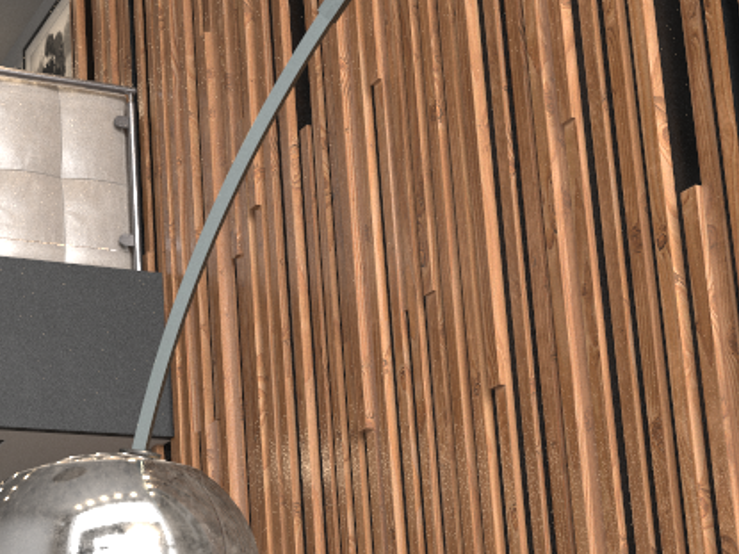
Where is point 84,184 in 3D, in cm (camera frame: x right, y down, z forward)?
(-102, -33, 562)

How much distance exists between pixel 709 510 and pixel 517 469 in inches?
24.9

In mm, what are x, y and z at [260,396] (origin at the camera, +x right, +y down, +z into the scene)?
(-333, 365, 4819)

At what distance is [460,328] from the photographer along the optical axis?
3.94 m

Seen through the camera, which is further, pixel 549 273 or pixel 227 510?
pixel 549 273

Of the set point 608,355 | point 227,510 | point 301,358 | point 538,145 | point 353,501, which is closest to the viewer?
point 227,510

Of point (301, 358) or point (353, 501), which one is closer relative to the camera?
point (353, 501)

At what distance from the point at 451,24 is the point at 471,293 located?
2.32ft

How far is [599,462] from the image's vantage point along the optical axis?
3.41 metres

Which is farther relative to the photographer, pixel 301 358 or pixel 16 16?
pixel 16 16

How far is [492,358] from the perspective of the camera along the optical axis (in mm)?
3767

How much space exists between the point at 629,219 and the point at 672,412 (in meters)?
0.43

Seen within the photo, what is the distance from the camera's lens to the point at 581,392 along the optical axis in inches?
138

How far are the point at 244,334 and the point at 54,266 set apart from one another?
82 cm

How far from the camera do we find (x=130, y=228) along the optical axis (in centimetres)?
572

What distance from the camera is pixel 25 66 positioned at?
8788mm

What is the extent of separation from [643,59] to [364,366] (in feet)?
3.98

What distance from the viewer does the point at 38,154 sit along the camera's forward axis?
556 cm

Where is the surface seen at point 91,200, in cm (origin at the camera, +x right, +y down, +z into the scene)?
(-99, -28, 561)

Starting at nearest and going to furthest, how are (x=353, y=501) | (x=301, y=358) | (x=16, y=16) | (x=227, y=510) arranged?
(x=227, y=510) < (x=353, y=501) < (x=301, y=358) < (x=16, y=16)

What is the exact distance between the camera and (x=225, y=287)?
16.8 ft

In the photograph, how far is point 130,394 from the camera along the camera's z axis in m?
5.35

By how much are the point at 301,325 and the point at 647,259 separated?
1473 mm
